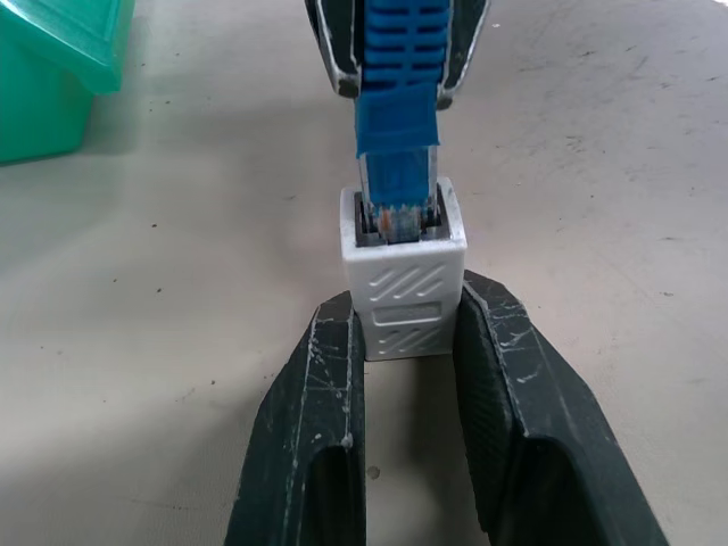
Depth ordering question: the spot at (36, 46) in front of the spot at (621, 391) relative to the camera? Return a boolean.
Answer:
False
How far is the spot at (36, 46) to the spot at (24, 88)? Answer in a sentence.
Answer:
I get 0.7 inches.
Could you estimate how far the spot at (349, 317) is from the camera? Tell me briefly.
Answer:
Around 3.1 inches.
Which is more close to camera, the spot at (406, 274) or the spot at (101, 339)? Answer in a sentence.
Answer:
It looks like the spot at (406, 274) is nearer.
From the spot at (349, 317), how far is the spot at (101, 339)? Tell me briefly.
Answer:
Roughly 2.5 inches.
